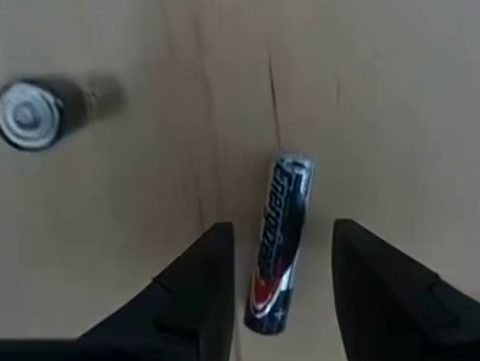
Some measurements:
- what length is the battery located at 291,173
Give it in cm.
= 4.2
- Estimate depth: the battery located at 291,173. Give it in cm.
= 10.2
